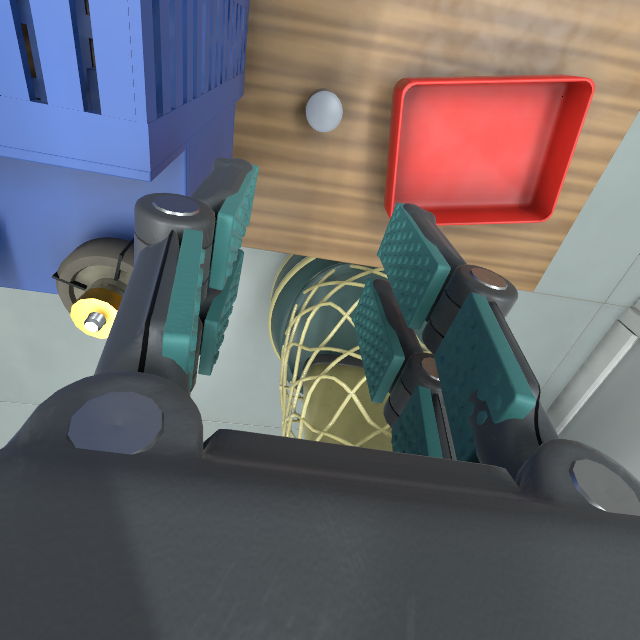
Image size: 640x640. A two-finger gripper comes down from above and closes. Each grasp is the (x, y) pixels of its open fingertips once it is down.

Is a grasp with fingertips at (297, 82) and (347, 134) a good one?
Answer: Yes

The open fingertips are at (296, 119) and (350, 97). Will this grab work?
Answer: Yes

